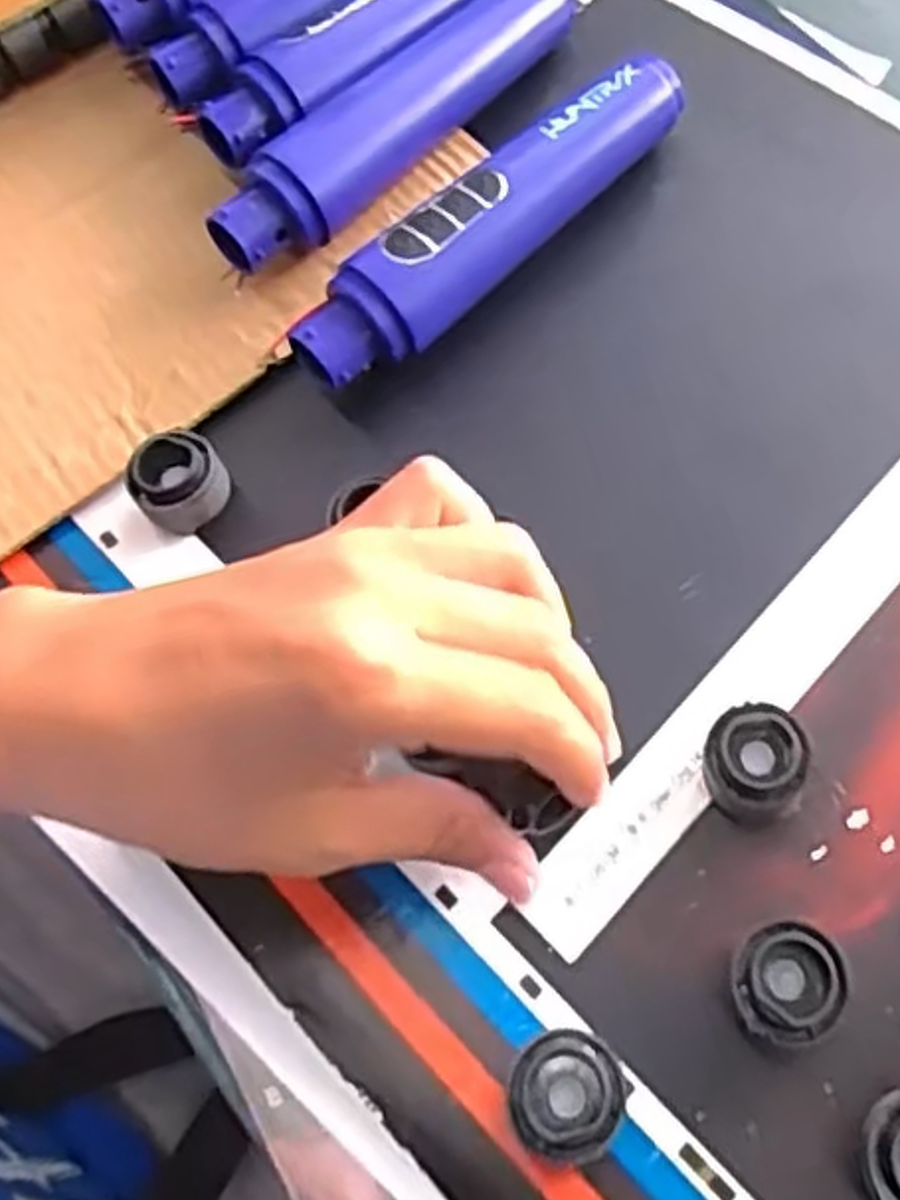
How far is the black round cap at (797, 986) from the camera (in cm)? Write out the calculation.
Endpoints: (790, 922), (790, 1050)
Real size ≈ 3.3 cm
Size in the image = 1050 - 922 = 128 px
Focal length ≈ 1150 px
Distance = focal length * real size / size in the image = 1150 * 3.3 / 128 = 29.6 cm
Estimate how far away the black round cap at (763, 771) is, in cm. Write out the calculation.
Endpoints: (756, 702), (756, 824)
Real size ≈ 3.4 cm
Size in the image = 824 - 702 = 122 px
Distance = focal length * real size / size in the image = 1150 * 3.4 / 122 = 32.0 cm
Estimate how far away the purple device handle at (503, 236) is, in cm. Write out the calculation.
Endpoints: (308, 368), (678, 74)
Real size ≈ 17.0 cm
Size in the image = sqrt((678 - 308)^2 + (368 - 74)^2) = 473 px
Distance = focal length * real size / size in the image = 1150 * 17.0 / 473 = 41.3 cm
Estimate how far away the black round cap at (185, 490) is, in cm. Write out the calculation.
Endpoints: (125, 483), (232, 483)
Real size ≈ 3.5 cm
Size in the image = 232 - 125 = 107 px
Distance = focal length * real size / size in the image = 1150 * 3.5 / 107 = 37.6 cm
